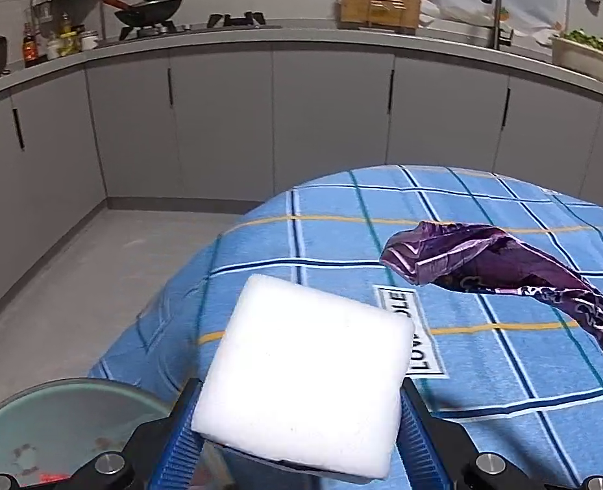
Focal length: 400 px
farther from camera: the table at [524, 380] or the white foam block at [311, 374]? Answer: The table
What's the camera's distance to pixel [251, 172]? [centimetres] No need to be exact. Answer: Approx. 158 cm
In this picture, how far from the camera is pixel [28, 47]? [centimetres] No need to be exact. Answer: Approx. 153 cm
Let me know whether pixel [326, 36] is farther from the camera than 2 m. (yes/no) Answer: No
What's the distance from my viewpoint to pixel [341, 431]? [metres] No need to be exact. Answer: Approx. 0.10 m
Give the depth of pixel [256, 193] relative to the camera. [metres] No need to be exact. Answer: Approx. 1.63 m
